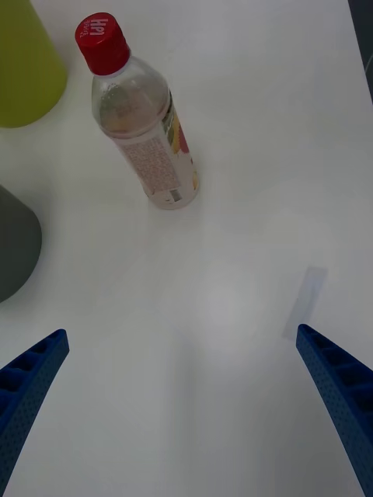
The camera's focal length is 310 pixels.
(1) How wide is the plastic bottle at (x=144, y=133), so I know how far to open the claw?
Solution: around 6.5 cm
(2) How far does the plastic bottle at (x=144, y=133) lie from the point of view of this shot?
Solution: around 24.7 cm
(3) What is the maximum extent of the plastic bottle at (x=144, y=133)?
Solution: around 19.9 cm
